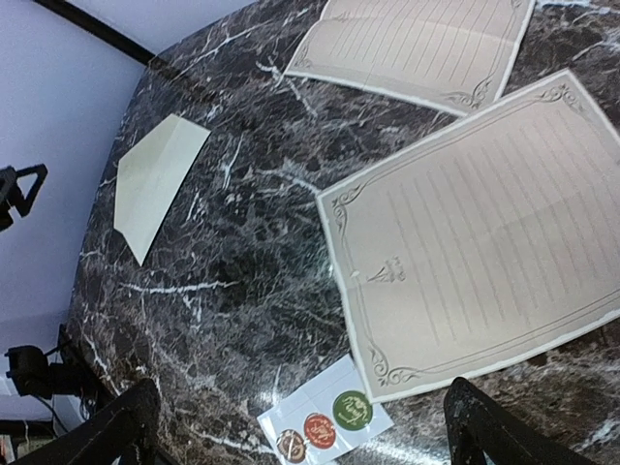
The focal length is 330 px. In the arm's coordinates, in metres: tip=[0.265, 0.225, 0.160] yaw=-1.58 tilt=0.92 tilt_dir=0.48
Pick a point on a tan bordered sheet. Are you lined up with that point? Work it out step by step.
Tan bordered sheet: pixel (442, 55)
Going straight down, the gripper lands at: (415, 364)
Offset right in the image ≈ 0.067 m
Offset up in the image ≈ 0.257 m
Image right, in the arm's axes = (cos(yaw), sin(yaw)) = (cos(-1.58), sin(-1.58)) = (-0.009, -1.000)
Image up, in the arm's axes = (-sin(yaw), cos(yaw)) = (1.000, -0.009)
Move = offset right · image right + offset up · image up = 0.067 · (-0.009, -1.000) + 0.257 · (1.000, -0.009) = (0.256, -0.069) m
New position = tip + move = (0.265, 0.225) + (0.256, -0.069) = (0.521, 0.156) m
Distance to move = √(0.256² + (-0.069)²) = 0.265 m
Lined up (within 0.02 m)? 0.265 ≥ 0.02, so no
